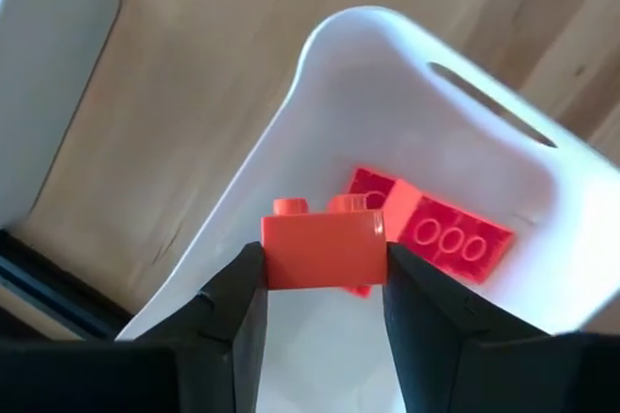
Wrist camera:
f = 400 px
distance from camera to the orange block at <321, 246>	9.8 cm
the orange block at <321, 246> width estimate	1.8 cm
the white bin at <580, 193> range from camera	19.7 cm
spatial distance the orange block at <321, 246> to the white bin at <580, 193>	17.0 cm
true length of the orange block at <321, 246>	3.0 cm
